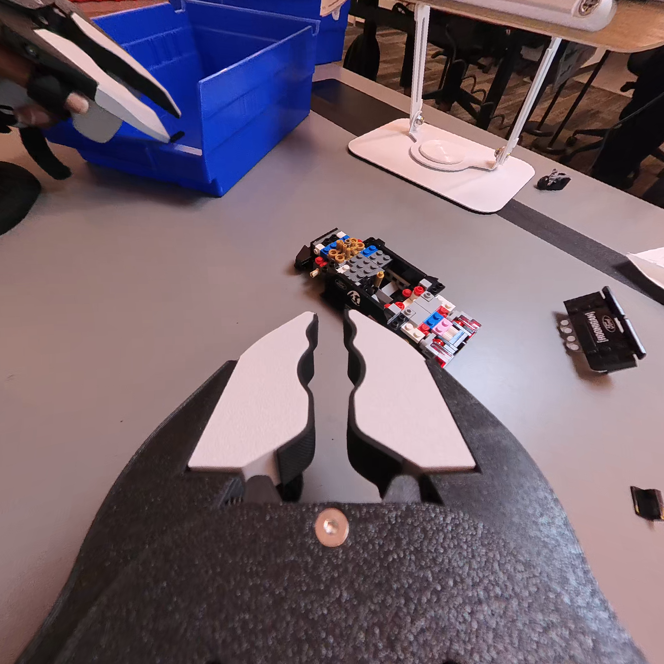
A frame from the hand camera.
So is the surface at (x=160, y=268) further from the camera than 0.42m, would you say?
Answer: no
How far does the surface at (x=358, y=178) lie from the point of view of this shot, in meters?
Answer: Close to 0.352m.
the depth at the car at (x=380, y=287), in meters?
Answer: Roughly 0.245m.
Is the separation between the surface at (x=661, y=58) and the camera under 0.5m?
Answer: no
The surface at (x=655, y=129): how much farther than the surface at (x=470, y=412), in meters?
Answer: My estimate is 1.305m.
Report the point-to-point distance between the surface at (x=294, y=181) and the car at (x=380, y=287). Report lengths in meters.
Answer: Estimated: 0.193m.
